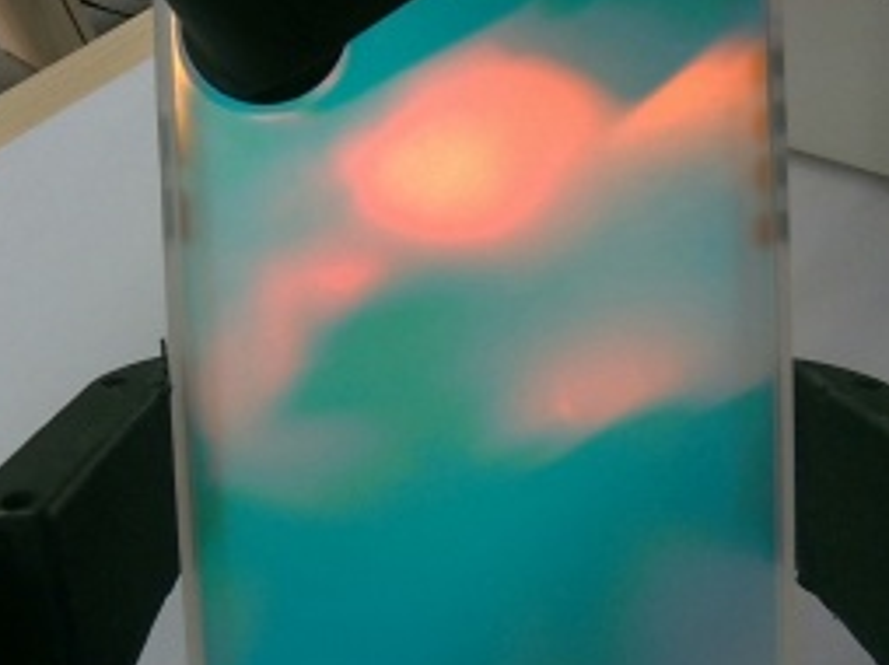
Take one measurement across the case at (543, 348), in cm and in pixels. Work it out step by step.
Real span ≈ 6.3 cm
Opposite edges: (173, 358), (782, 343)
Span in pixels = √((782 - 173)² + (358 - 343)²) = 609 px
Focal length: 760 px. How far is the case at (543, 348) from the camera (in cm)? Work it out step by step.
Distance from the camera = focal length × real span / span in pixels = 760 × 6.3 / 609 = 7.9 cm
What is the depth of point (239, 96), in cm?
7.4
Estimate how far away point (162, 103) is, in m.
0.077
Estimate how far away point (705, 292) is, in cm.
7.6
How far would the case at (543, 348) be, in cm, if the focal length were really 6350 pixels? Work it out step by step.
Distance from the camera = focal length × real span / span in pixels = 6350 × 6.3 / 609 = 65.7 cm
